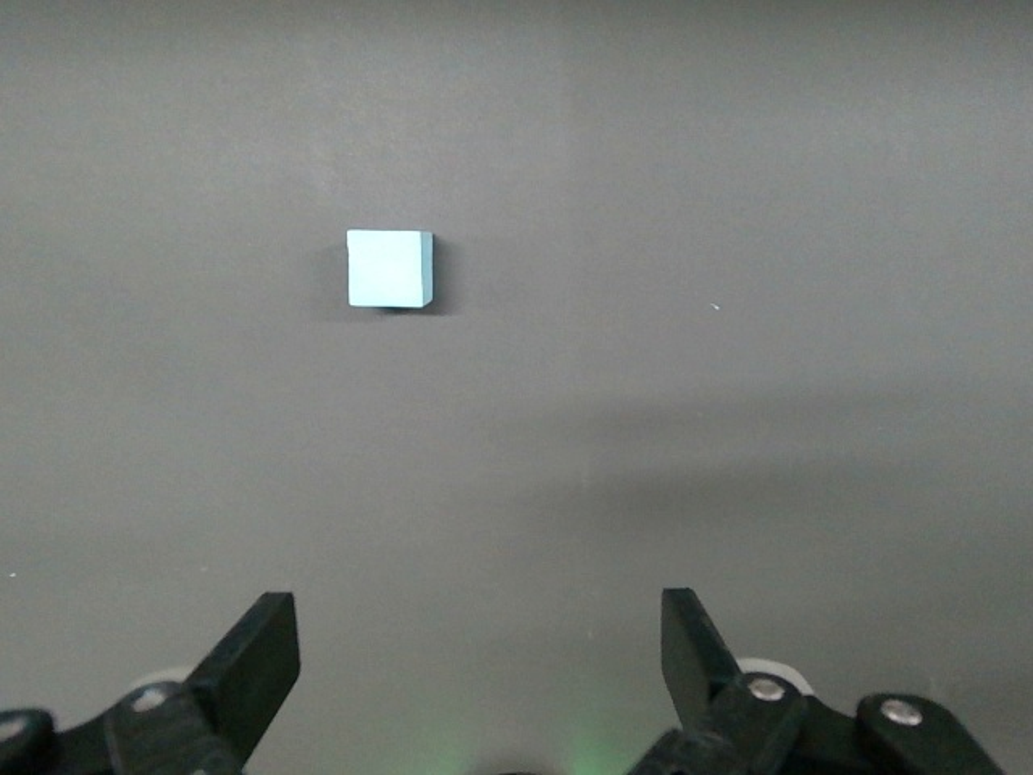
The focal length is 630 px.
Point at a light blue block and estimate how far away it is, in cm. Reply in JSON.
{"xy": [389, 262], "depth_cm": 48.7}
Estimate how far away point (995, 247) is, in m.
0.552
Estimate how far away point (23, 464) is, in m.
0.580
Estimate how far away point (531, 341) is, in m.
0.564
